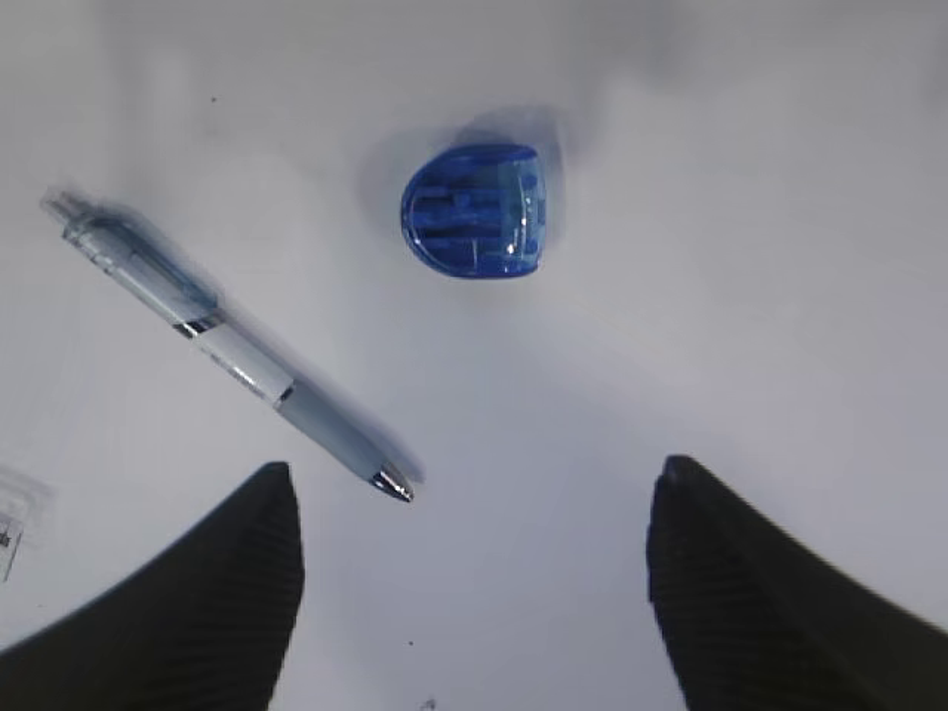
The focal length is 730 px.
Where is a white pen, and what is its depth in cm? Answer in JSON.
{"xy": [107, 236], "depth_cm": 22.6}
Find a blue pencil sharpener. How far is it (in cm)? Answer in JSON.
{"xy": [476, 203], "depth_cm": 20.1}
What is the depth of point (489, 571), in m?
0.259
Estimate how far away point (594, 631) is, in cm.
26.2
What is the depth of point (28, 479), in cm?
27.0
